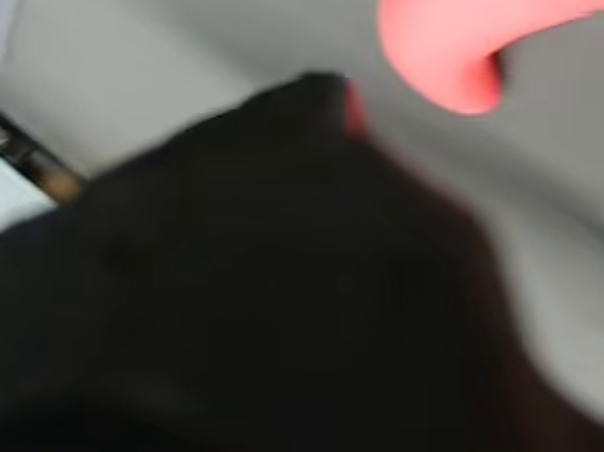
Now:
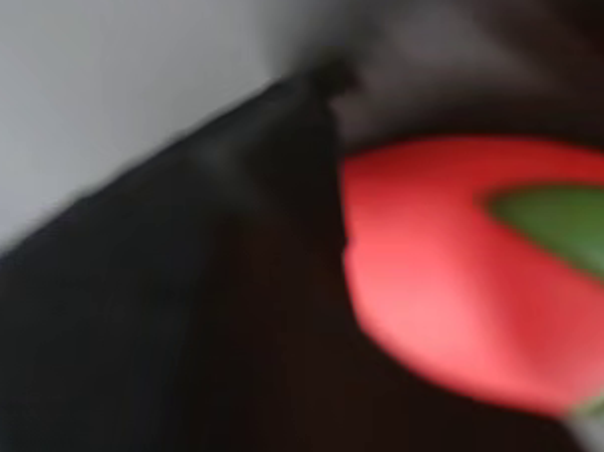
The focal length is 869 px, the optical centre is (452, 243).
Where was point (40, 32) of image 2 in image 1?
out of view
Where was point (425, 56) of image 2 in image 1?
out of view
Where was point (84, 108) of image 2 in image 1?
out of view
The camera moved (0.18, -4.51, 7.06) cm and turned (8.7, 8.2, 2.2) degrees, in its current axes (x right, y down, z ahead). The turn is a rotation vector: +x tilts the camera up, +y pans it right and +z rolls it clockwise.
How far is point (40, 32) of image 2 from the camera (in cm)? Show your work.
In image 1: out of view, so can't triangulate
Depth ≈ 13.6 cm
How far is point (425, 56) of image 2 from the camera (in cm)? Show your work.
In image 1: out of view, so can't triangulate
Depth ≈ 11.4 cm
